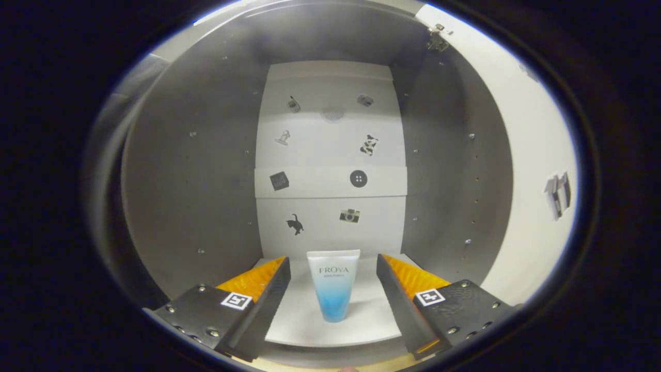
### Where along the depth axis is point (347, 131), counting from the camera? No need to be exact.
About 35 centimeters from the camera.

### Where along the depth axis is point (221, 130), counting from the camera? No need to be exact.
About 20 centimeters from the camera.

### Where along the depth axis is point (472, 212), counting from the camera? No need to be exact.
About 16 centimeters from the camera.

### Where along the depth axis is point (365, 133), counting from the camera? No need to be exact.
About 35 centimeters from the camera.

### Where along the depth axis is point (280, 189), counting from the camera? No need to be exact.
About 34 centimeters from the camera.

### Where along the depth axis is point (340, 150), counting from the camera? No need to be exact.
About 35 centimeters from the camera.

